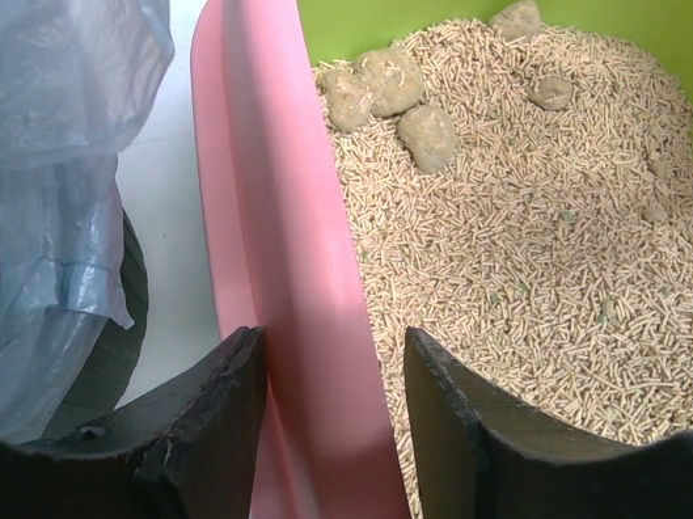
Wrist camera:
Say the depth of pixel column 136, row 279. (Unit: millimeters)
The depth is 222 millimeters.

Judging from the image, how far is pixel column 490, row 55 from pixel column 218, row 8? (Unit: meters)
About 0.144 meters apart.

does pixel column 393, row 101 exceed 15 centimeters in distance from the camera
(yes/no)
yes

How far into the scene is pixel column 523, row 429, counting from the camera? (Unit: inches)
Around 3.0 inches.

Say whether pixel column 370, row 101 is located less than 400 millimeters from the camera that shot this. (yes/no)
yes

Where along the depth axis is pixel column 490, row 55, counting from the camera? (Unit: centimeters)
Its depth is about 26.6 centimeters.

